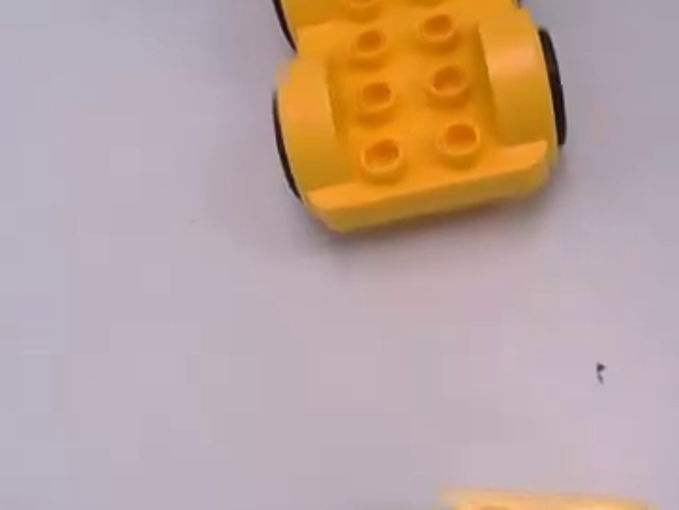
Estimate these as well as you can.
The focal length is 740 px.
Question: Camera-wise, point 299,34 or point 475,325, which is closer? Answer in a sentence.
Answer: In this photo, of point 299,34 and point 475,325, the one closer to the camera is point 475,325.

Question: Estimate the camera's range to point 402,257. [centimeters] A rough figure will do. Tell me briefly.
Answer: The camera sees point 402,257 at a depth of 17cm.

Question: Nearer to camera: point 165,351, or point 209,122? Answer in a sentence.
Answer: Comparing point 165,351 and point 209,122, the smaller distance from the camera belongs to point 165,351.

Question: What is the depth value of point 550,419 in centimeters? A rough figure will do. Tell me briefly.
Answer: The image puts point 550,419 at a depth of 14cm.

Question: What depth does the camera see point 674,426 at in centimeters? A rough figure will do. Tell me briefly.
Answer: From the viewpoint of this photo, point 674,426 is 13cm away.

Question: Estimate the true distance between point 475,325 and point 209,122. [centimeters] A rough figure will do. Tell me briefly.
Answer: Going straight from point 475,325 to point 209,122 covers 9cm.

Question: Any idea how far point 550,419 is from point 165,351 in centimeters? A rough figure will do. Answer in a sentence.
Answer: A straight line from point 550,419 to point 165,351 would be 9cm long.

